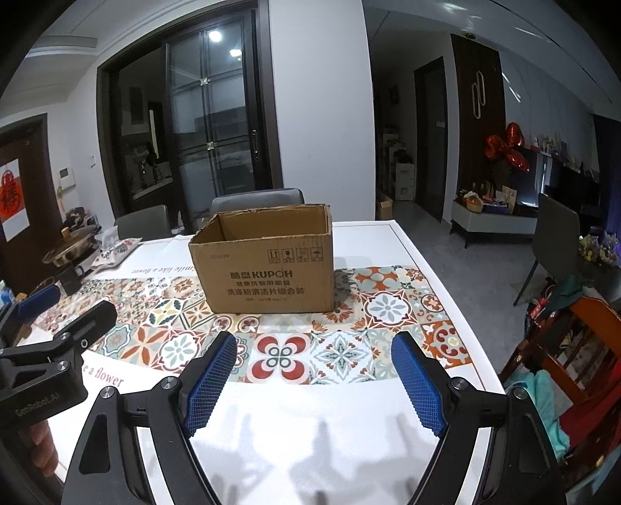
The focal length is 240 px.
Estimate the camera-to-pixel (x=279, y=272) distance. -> 365 millimeters
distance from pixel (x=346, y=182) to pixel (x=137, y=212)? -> 1215 millimeters
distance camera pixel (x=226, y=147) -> 1410 millimeters
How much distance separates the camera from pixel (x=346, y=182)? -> 1441 millimeters
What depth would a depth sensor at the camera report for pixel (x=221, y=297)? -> 399 millimeters
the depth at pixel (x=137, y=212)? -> 890 millimeters
